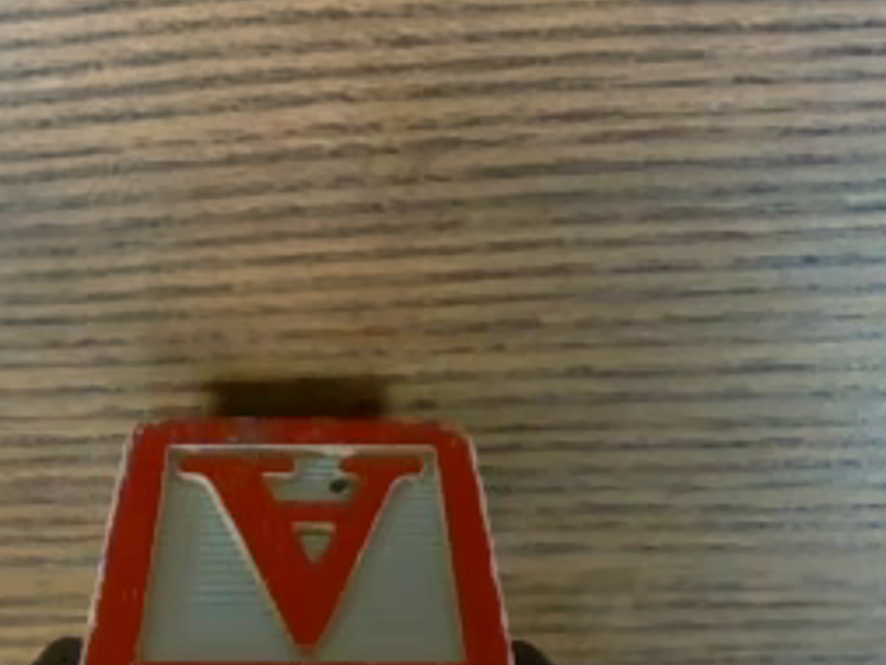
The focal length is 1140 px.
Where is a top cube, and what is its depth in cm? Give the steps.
Position in the image: (299, 568)
Edges: (103, 567), (492, 567)
Size in pixels = 492 - 103 = 389 px
Real size ≈ 2.9 cm
Depth = focal length · real size / size in pixels = 1140 · 2.9 / 389 = 8.5 cm
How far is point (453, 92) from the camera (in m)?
0.094
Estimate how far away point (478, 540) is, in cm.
8.7
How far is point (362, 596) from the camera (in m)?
0.082
